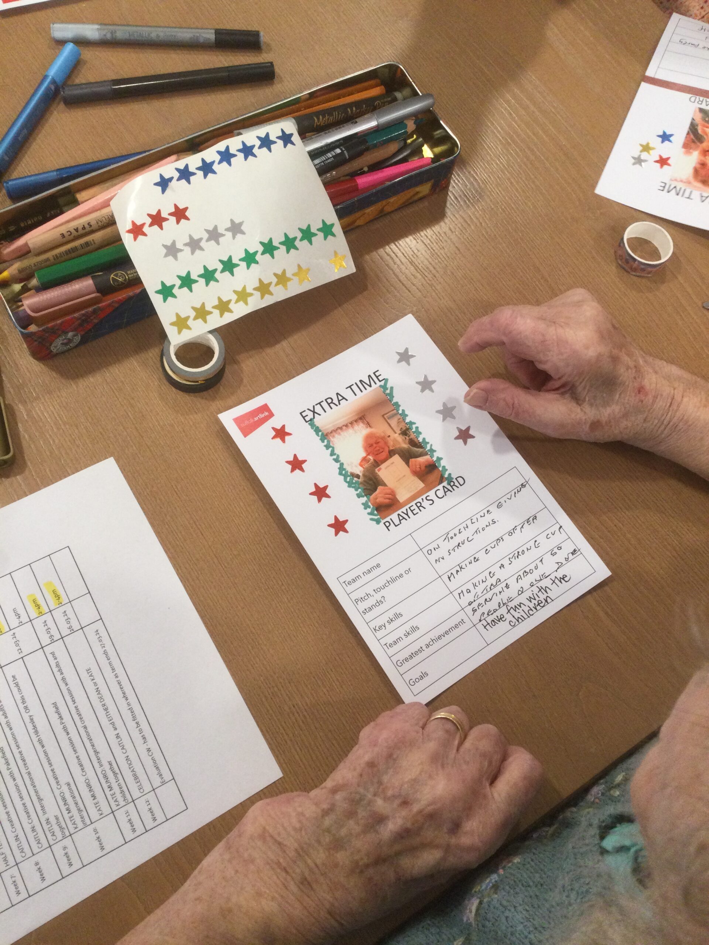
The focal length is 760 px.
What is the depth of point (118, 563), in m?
0.444
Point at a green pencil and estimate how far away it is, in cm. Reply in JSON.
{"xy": [79, 267], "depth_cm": 44.6}
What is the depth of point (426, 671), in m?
0.447
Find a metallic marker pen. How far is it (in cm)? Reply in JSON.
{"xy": [167, 83], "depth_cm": 51.5}
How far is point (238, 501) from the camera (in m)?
0.462
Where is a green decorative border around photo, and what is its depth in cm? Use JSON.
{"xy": [344, 469], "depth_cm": 47.0}
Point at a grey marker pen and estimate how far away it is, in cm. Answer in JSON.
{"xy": [157, 36], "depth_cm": 52.0}
